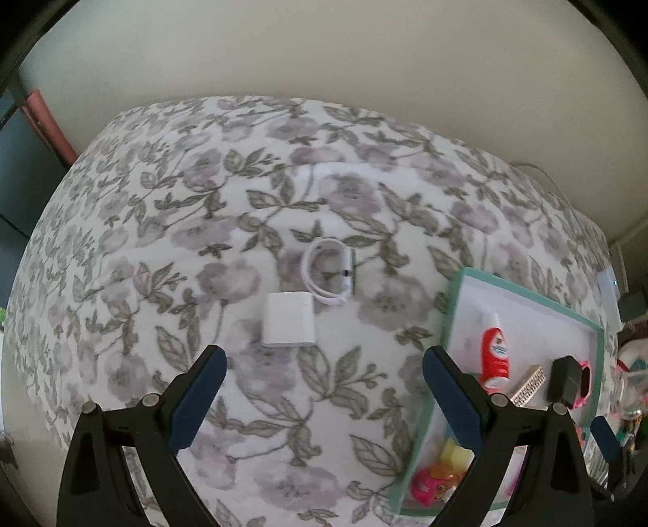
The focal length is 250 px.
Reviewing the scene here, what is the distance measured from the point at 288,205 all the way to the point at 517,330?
291 millimetres

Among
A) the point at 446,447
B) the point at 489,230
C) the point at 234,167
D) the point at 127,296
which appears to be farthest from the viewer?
the point at 234,167

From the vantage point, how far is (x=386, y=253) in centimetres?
24.4

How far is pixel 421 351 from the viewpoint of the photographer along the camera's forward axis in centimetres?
21.0

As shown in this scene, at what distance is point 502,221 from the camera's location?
0.849ft

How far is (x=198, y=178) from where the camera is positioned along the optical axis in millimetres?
286

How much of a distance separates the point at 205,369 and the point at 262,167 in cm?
27.0

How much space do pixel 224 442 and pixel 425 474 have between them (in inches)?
7.08

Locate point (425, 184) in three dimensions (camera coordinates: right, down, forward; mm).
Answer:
(128, -117, 275)

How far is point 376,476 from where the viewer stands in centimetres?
17.0

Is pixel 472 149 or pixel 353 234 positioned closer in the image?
pixel 353 234

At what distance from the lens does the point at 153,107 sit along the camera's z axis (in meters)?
0.388

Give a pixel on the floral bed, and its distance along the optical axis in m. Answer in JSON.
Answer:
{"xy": [162, 251], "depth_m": 0.241}

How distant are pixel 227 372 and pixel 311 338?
0.088 m

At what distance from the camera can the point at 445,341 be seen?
0.635ft

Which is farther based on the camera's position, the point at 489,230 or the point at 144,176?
the point at 144,176

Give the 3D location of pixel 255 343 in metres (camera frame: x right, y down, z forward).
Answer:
(-0.061, 0.058, 0.214)

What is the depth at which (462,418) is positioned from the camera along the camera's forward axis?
2.66 inches
